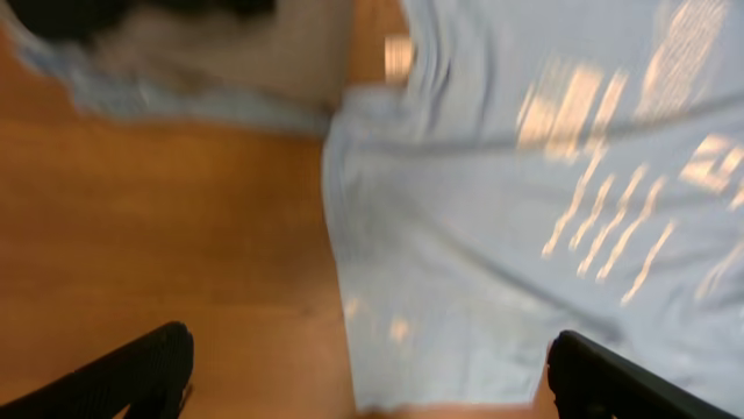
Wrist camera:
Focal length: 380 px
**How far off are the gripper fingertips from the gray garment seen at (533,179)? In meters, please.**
approximately 0.297m

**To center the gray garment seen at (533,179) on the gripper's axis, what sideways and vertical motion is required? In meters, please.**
0.146m right, 0.055m down

